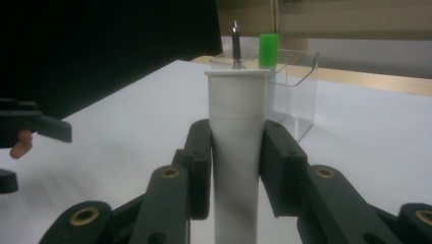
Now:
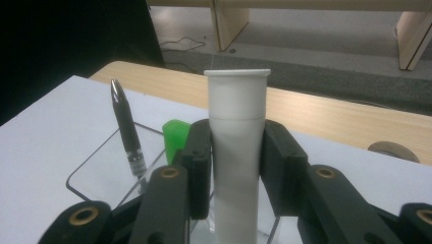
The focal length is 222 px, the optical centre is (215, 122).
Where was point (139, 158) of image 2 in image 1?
[239, 63]
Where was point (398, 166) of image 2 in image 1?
[409, 96]
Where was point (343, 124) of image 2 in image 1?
[374, 85]
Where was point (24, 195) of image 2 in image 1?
[156, 106]
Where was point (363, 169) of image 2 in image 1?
[381, 98]
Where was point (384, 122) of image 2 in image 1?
[409, 84]
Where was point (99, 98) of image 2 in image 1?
[196, 69]
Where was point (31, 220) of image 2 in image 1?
[162, 115]
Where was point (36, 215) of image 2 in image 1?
[164, 113]
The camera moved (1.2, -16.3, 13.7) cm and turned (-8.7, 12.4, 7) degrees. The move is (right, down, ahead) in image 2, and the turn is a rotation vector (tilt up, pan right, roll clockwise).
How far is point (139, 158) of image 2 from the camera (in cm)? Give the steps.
In image 1: (239, 63)
Lens distortion: small
Corrected for the turn = (239, 63) rotated by (8.7, -12.4, -7) degrees = (181, 25)
Disparity in y = 25 - 158 = -133 px
Pixels from centre = 25 - 122 = -97 px
Depth = (focal length × move down - pixels from centre × move ahead) / disparity = (222 × (-16.3) - (-97) × 13.7) / (-133) = (-3618.6 - (-1328.9)) / (-133) = -2289.7 / (-133) = 17.2 cm
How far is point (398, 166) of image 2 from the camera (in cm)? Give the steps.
In image 1: (409, 96)
Lens distortion: small
Corrected for the turn = (409, 96) rotated by (8.7, -12.4, -7) degrees = (336, 49)
Disparity in y = 49 - 166 = -117 px
Pixels from centre = 49 - 122 = -73 px
Depth = (focal length × move down - pixels from centre × move ahead) / disparity = (222 × (-16.3) - (-73) × 13.7) / (-117) = (-3618.6 - (-1000.1)) / (-117) = -2618.5 / (-117) = 22.4 cm
